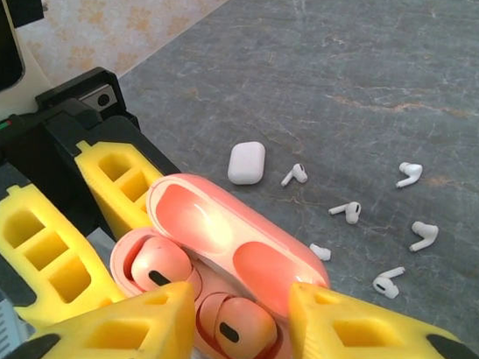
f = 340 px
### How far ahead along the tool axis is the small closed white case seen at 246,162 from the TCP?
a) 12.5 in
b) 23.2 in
a

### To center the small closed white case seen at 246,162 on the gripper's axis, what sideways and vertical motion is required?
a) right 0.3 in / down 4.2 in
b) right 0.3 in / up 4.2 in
a

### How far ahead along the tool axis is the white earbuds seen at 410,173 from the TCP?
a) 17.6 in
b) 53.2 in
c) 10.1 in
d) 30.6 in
c

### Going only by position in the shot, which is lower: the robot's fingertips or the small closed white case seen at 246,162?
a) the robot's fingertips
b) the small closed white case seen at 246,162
a

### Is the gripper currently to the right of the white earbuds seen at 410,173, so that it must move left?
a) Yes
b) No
b

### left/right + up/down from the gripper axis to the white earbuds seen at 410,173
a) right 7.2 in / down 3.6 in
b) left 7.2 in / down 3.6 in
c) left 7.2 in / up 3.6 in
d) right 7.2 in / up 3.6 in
a

